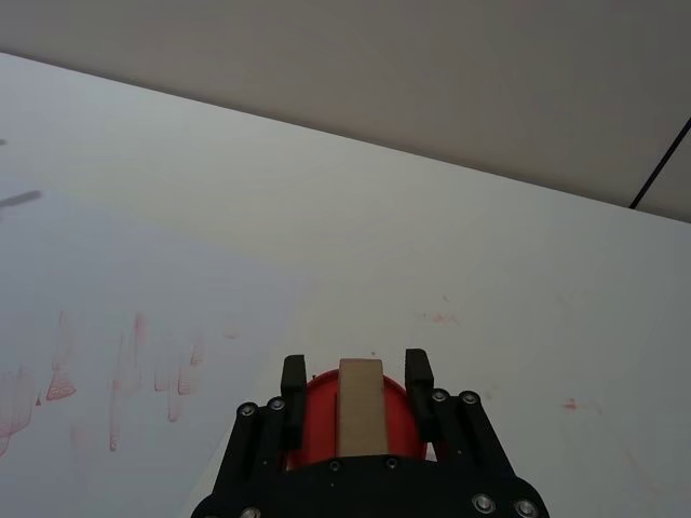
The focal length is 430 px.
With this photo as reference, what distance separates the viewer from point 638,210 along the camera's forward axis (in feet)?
1.20

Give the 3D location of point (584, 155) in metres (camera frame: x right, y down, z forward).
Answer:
(0.200, -0.086, 0.350)

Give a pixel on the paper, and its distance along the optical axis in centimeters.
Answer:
(163, 270), 25.9 centimeters

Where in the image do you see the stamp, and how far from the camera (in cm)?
(363, 401), 14.4 cm

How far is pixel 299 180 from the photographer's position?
1.113 feet

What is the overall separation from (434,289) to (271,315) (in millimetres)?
104

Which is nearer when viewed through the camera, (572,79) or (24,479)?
(24,479)

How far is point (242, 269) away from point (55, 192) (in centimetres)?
15.4

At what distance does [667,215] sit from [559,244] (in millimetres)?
129

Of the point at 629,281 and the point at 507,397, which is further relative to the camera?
the point at 629,281

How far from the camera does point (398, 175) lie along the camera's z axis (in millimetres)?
359

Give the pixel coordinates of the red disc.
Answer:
(320, 416)

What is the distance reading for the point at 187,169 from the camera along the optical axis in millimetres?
334

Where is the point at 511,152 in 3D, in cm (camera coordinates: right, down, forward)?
(14.5, -9.3, 36.6)

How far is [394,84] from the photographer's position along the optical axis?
357 millimetres

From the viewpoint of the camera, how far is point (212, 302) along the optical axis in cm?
24.6

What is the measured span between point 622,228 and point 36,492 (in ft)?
1.32

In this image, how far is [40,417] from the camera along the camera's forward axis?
189 mm

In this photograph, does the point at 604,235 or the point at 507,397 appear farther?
the point at 604,235

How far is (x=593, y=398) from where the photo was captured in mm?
227
